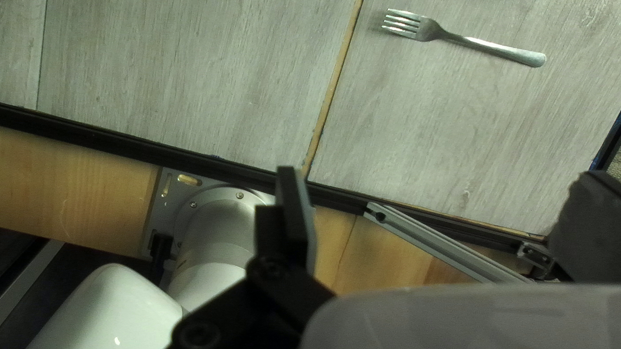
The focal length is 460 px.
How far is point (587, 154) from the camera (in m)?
0.507
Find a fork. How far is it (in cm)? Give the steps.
Location: (407, 24)
Endpoints: (384, 17), (543, 63)
Size in the image = √((543 - 384)² + (63 - 17)²) = 166 px
Real size ≈ 17.4 cm
Depth = focal length · real size / size in the image = 460 · 17.4 / 166 = 48.2 cm
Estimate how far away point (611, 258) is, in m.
0.126
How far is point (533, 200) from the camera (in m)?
0.528
